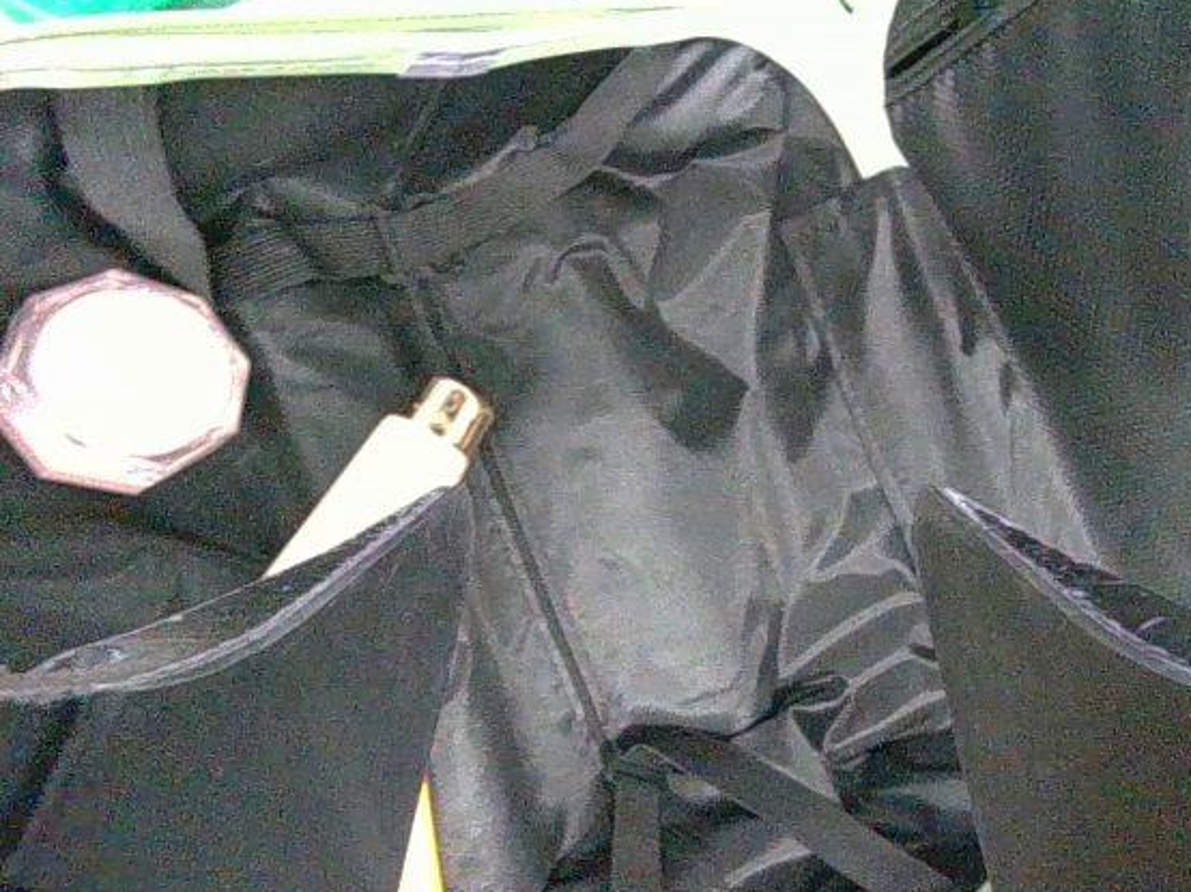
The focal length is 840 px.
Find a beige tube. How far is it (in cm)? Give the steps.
Location: (377, 488)
Edge pixels: (266, 570), (482, 403)
Span in pixels = √((482 − 266)² + (570 − 403)²) = 273 px
Actual span ≈ 9.2 cm
Distance from the camera = focal length × actual span ÷ span in pixels = 840 × 9.2 ÷ 273 = 28.3 cm
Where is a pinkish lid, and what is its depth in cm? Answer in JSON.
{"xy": [119, 381], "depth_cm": 25.7}
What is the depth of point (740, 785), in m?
0.385
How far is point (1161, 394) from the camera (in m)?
0.376
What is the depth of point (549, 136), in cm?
38.4
